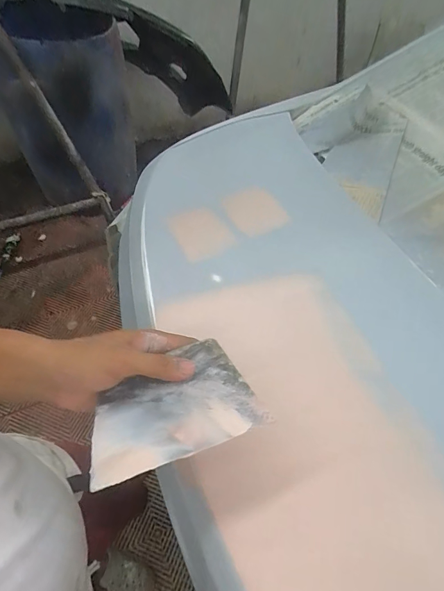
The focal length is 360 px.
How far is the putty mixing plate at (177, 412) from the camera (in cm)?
30.9
